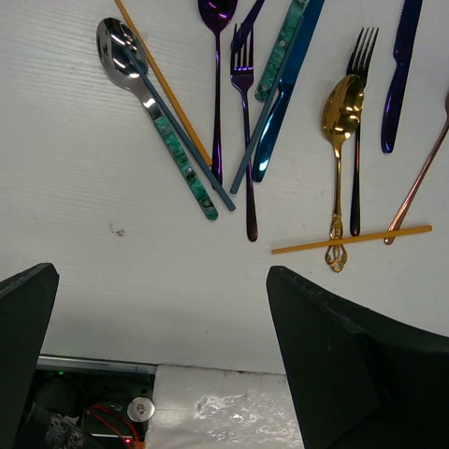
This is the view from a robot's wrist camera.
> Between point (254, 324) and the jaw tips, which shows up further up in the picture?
The jaw tips are further up in the picture.
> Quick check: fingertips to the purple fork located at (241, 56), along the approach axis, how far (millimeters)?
Around 279 mm to go.
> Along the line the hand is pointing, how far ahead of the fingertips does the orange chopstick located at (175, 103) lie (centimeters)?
About 23.9 cm, forward only.
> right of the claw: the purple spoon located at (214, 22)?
Yes.
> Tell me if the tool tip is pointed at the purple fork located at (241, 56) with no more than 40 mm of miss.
No.
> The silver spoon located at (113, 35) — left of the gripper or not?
Yes.
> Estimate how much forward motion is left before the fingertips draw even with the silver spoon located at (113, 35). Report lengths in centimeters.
25.3 cm from the fingertips.
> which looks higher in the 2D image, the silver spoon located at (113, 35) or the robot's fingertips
In the 2D image, the silver spoon located at (113, 35) appears higher than the robot's fingertips.
